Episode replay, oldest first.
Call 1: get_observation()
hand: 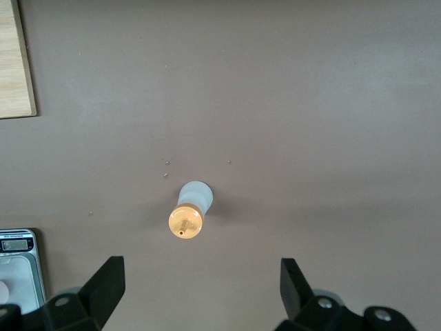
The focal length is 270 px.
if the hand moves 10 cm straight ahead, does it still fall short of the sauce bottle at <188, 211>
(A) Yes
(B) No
(A)
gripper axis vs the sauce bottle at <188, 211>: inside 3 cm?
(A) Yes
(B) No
(B)
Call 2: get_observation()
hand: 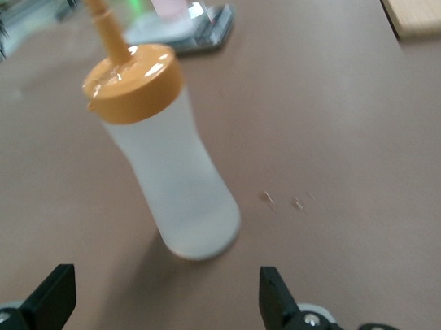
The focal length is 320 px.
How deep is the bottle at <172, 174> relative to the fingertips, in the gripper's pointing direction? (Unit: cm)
0.6 cm
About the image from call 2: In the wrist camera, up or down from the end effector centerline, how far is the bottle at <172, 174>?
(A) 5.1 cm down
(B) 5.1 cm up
(B)
